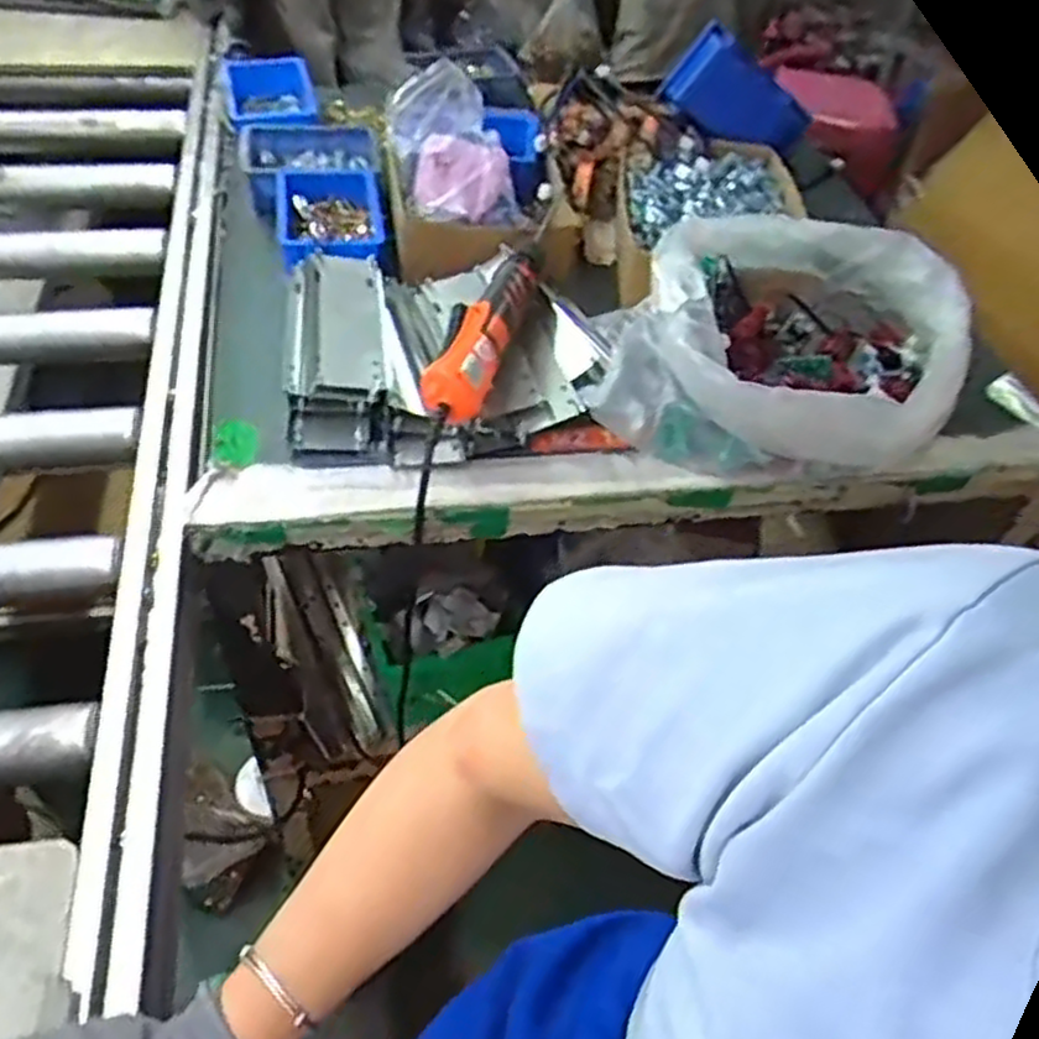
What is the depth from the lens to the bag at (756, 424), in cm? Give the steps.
Edges: (602, 330), (970, 330)
Real size parallel to the image plane ≈ 32.3 cm
Apparent size = 970 - 602 = 368 px
Focal length ≈ 880 px
Depth = focal length * real size / apparent size = 880 * 32.3 / 368 = 77.2 cm
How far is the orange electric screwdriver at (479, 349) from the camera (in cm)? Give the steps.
Edges: (523, 251), (439, 419)
Real size parallel to the image plane ≈ 15.5 cm
Apparent size = sqrt((523 - 439)^2 + (419 - 251)^2) = 188 px
Depth = focal length * real size / apparent size = 880 * 15.5 / 188 = 72.6 cm
